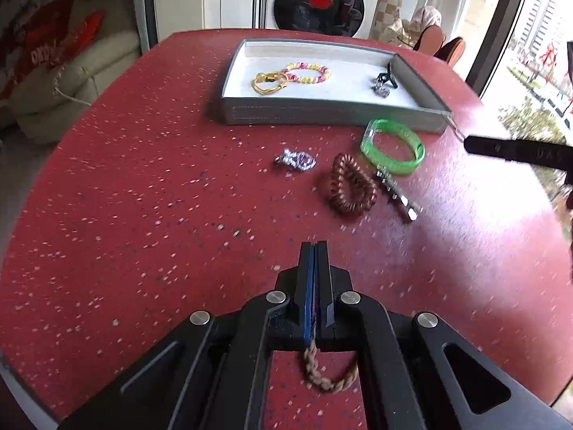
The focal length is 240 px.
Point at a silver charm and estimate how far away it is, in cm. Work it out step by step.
Position in the image: (300, 160)
Opposite edges: (281, 155), (314, 164)
Span in pixels = √((314 − 281)² + (164 − 155)²) = 34 px
Physical span ≈ 3.3 cm
Depth = focal length × physical span ÷ span in pixels = 240 × 3.3 ÷ 34 = 23.3 cm
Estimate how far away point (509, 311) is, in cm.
15.8
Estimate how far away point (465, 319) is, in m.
0.15
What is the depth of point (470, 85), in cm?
97.8
